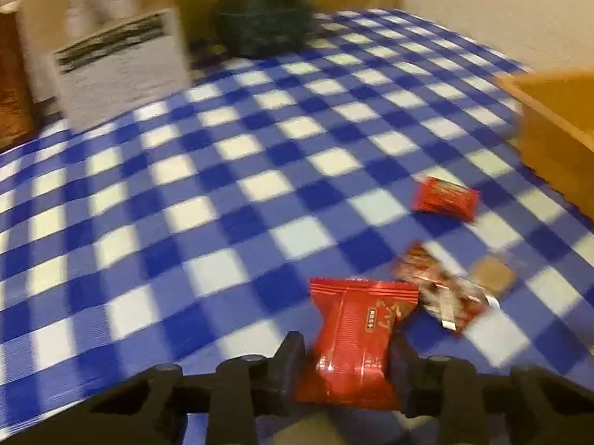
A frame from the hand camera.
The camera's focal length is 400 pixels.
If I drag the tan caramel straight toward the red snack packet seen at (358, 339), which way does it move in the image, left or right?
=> left
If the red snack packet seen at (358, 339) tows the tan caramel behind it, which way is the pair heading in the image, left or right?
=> left
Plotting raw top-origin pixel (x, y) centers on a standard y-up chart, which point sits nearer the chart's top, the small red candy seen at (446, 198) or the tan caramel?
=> the tan caramel
